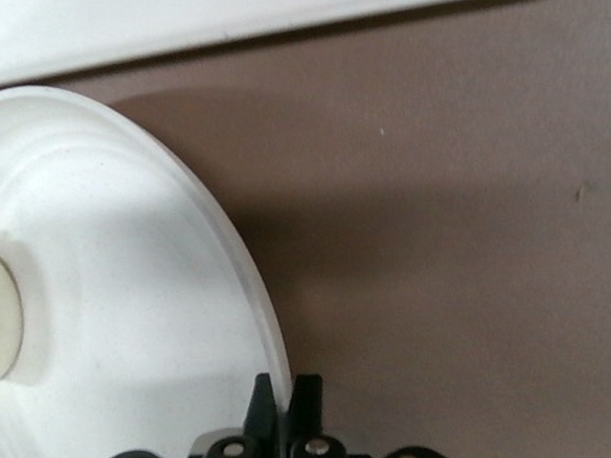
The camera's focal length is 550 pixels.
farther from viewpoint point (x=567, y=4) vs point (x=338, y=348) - point (x=338, y=348)
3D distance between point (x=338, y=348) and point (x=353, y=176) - 60 mm
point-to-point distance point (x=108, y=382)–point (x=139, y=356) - 20 mm
